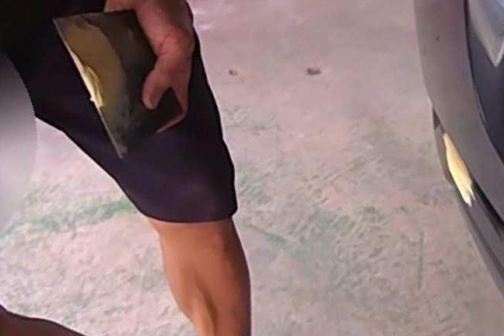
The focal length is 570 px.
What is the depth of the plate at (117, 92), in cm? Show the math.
Edges: (61, 16), (127, 153)
Physical size: about 13.4 cm
Size in the image = sqrt((127 - 61)^2 + (153 - 16)^2) = 152 px
Depth = focal length * physical size / size in the image = 570 * 13.4 / 152 = 50.2 cm
